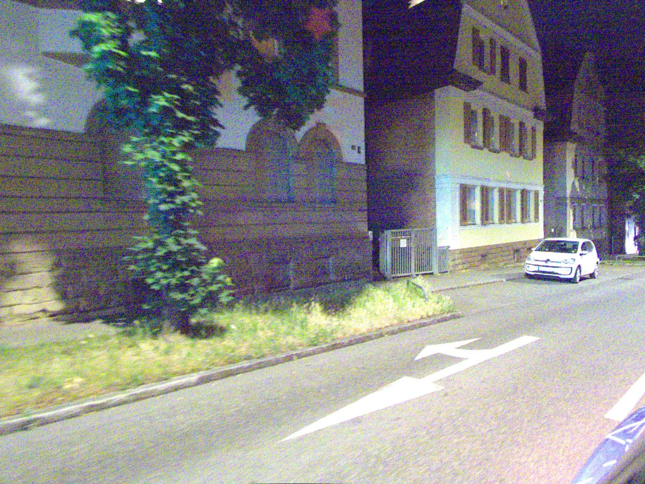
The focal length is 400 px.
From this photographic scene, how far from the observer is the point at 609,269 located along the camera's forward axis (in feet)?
61.7

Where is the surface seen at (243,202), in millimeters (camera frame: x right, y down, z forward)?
(-1765, -846, 8821)

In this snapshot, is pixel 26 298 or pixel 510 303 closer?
pixel 26 298

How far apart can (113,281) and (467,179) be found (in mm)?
13157

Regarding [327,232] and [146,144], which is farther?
[327,232]

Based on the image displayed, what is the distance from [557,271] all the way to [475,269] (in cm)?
282

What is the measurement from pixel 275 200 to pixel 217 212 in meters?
1.54

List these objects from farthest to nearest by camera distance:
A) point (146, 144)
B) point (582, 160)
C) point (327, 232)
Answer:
point (582, 160)
point (327, 232)
point (146, 144)

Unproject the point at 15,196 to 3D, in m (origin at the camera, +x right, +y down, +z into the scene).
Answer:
(-4.79, -0.68, 5.97)

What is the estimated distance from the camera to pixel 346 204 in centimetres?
1111

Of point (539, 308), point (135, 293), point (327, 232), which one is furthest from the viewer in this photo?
point (327, 232)

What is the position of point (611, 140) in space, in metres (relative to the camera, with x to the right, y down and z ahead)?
(17.87, -6.07, 25.92)

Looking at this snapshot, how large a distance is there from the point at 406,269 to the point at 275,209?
224 inches

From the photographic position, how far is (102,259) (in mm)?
6750

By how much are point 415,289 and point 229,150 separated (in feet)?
16.7

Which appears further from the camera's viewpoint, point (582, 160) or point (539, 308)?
point (582, 160)

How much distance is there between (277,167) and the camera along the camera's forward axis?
9.65m

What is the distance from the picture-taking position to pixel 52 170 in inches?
247

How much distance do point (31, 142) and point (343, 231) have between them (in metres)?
7.36

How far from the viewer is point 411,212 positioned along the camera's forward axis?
53.7 feet

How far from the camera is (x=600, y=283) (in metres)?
13.5

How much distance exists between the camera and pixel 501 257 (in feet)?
58.7

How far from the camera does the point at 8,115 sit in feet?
19.3
